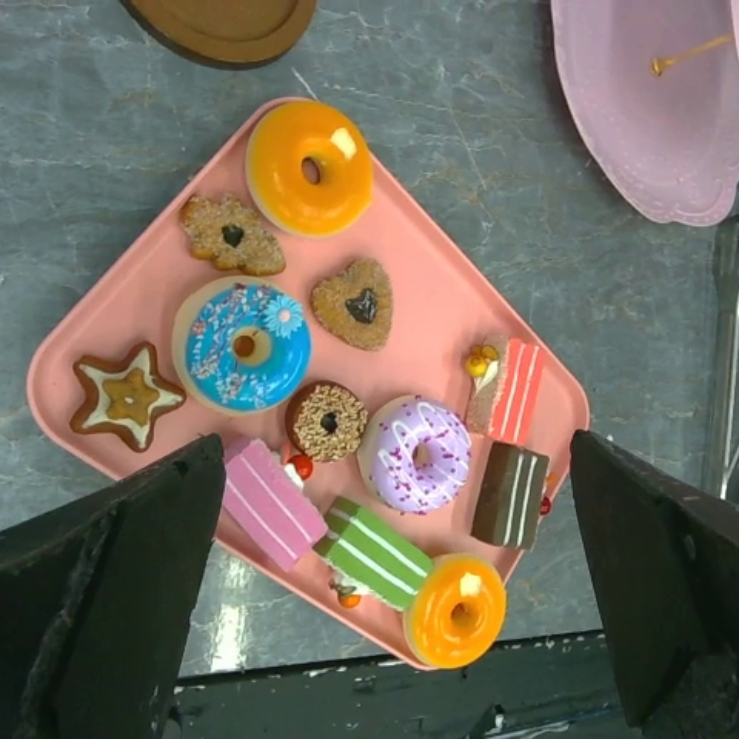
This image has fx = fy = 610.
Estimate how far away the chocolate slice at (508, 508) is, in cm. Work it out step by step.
Real size ≈ 6.4 cm
Edges: (500, 546), (521, 448)
Apparent size = √((521 − 500)² + (546 − 448)²) = 100 px
Depth = focal length × real size ÷ apparent size = 610 × 6.4 ÷ 100 = 39.0 cm
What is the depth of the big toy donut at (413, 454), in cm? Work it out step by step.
Real size ≈ 6.4 cm
Edges: (395, 507), (437, 402)
Apparent size = √((437 − 395)² + (507 − 402)²) = 113 px
Depth = focal length × real size ÷ apparent size = 610 × 6.4 ÷ 113 = 34.5 cm
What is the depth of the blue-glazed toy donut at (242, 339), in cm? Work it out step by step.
Real size ≈ 6.6 cm
Edges: (173, 345), (310, 345)
Apparent size = 310 − 173 = 137 px
Depth = focal length × real size ÷ apparent size = 610 × 6.6 ÷ 137 = 29.4 cm
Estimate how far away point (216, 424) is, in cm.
31.4
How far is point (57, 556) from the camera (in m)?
0.080
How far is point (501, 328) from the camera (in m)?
0.410
